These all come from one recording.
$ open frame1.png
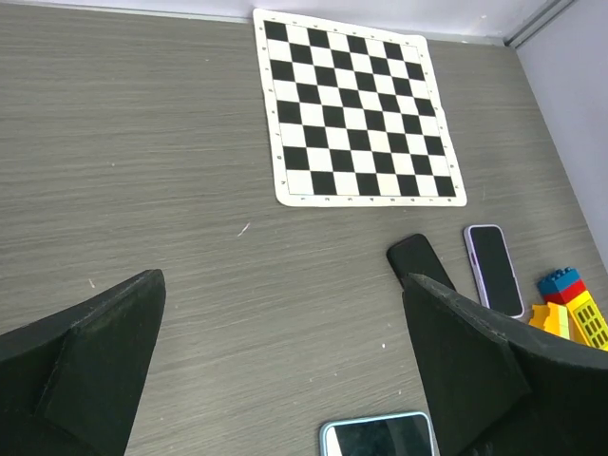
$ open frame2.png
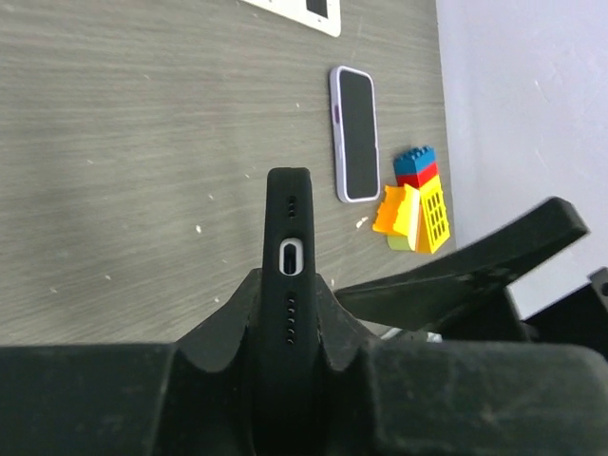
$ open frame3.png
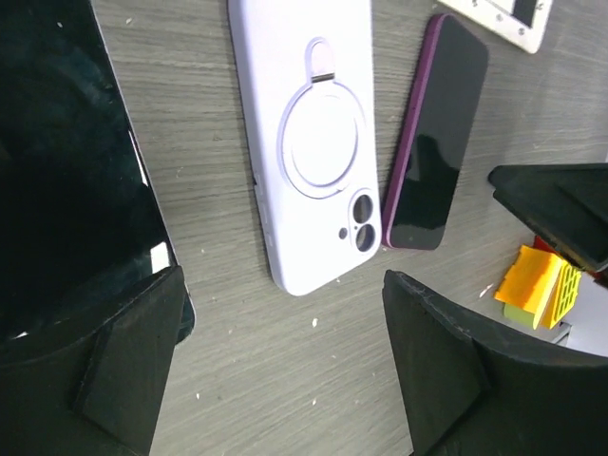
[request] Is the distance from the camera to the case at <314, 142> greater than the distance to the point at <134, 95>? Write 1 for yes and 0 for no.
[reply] 1
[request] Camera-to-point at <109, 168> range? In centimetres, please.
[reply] roughly 14 cm
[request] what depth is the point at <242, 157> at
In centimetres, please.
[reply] roughly 19 cm
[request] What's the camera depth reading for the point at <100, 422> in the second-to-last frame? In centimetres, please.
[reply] roughly 3 cm
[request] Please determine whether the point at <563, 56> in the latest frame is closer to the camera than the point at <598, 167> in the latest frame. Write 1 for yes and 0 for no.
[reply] 0
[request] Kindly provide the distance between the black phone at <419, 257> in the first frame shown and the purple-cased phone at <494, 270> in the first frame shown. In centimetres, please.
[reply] roughly 14 cm
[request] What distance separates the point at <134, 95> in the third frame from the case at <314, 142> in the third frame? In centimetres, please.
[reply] roughly 8 cm
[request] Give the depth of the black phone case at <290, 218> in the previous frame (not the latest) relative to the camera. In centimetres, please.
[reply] roughly 10 cm
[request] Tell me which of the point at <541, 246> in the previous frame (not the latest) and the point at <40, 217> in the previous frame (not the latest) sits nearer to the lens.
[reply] the point at <541, 246> in the previous frame (not the latest)
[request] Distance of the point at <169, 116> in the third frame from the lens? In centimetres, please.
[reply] roughly 16 cm
